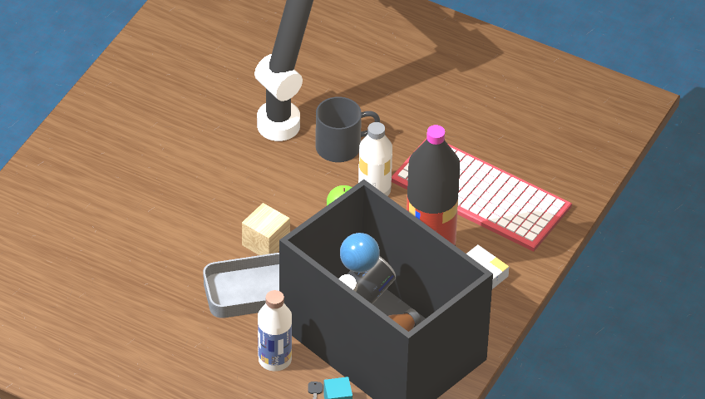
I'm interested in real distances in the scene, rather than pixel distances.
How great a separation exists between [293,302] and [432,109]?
2.009ft

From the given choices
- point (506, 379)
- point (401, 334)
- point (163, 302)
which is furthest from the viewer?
point (506, 379)

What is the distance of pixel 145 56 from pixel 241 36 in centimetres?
18.5

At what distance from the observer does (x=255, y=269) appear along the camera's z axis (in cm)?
528.6

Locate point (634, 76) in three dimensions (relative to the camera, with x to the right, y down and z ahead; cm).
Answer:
(60.8, -26.6, 652.8)

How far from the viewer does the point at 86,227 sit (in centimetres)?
535.2

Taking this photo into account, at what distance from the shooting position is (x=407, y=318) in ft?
16.914

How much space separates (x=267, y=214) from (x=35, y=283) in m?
0.420

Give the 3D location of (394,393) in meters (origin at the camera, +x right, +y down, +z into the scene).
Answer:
(0.070, 0.322, 5.031)

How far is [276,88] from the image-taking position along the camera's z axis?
212.54 inches

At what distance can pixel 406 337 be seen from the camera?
4.901 metres

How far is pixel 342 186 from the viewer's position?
535.5 cm

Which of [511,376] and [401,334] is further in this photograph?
[511,376]

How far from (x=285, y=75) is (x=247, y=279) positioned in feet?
1.272

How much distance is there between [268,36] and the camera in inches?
224.04

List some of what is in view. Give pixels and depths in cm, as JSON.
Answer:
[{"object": "mug", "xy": [340, 129], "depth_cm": 540.7}, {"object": "key", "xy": [315, 388], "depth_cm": 510.5}]

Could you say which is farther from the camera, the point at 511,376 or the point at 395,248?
the point at 511,376

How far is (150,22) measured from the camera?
5710 mm
